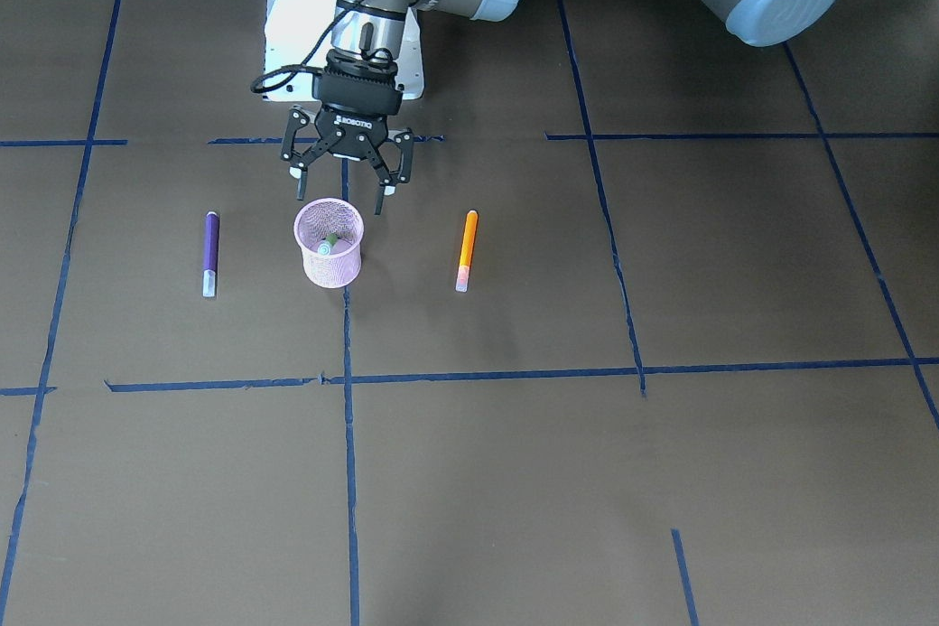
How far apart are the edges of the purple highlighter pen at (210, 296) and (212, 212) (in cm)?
13.2
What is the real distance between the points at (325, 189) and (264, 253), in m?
0.141
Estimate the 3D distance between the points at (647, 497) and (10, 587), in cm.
77.2
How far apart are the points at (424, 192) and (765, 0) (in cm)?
48.4
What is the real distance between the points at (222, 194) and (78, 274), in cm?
23.3
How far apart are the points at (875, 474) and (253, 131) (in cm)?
100.6
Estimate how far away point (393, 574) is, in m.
0.740
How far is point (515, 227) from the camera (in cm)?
94.5
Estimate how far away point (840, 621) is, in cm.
74.1
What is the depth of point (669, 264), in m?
0.929
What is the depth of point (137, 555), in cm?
73.6
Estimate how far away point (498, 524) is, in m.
0.767
